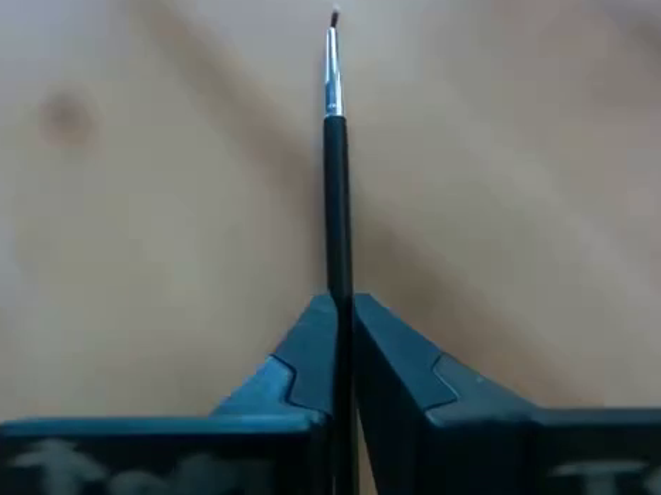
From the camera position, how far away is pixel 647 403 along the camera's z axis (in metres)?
0.109

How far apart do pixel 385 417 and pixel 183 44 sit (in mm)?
121

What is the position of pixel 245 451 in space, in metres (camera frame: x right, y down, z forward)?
(-0.006, 0.015, 0.034)

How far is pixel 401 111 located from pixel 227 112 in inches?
1.95

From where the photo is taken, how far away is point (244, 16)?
0.455 ft

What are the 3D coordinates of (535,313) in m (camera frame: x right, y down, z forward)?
(0.050, 0.016, 0.114)

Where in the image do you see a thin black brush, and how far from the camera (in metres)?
(336, 188), 0.121 metres

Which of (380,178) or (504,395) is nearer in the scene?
(504,395)

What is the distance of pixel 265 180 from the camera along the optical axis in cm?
12.5

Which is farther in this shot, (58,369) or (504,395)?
(58,369)

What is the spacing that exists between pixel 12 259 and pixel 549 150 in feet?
0.488

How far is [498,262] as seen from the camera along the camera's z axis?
0.118 meters

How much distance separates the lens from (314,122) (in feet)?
0.423

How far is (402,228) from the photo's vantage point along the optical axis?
0.121 metres

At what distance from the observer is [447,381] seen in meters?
0.067

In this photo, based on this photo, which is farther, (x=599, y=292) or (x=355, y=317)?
(x=599, y=292)

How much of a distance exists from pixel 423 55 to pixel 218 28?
0.205 feet

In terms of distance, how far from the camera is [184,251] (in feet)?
0.395
